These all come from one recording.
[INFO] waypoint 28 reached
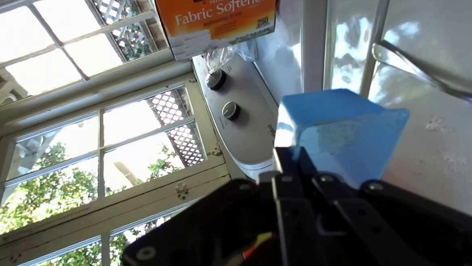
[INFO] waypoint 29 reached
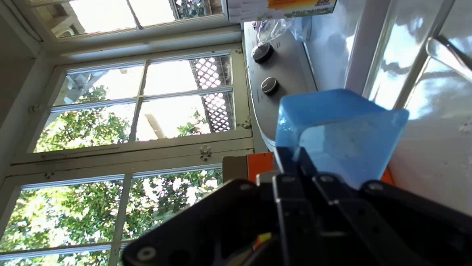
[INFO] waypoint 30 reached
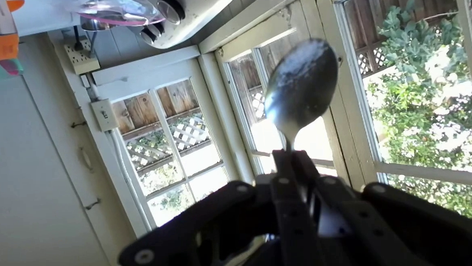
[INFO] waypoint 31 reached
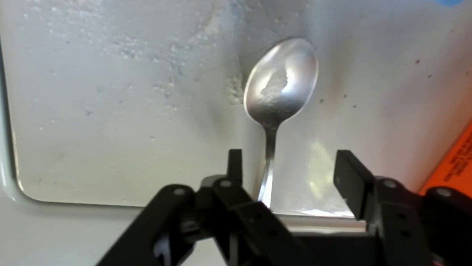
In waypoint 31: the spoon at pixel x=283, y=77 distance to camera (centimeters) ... 15.6
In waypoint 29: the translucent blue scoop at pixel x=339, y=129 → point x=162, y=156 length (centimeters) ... 102.7
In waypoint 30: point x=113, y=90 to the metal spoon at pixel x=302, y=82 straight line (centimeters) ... 120.8
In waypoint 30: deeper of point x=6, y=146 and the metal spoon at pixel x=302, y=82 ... point x=6, y=146
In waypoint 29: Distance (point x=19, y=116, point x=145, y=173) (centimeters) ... 75.8
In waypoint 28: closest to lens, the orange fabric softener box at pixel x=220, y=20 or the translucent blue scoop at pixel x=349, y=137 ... translucent blue scoop
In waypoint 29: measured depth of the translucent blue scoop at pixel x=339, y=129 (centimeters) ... 15.6
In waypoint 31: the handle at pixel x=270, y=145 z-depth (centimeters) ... 17.8
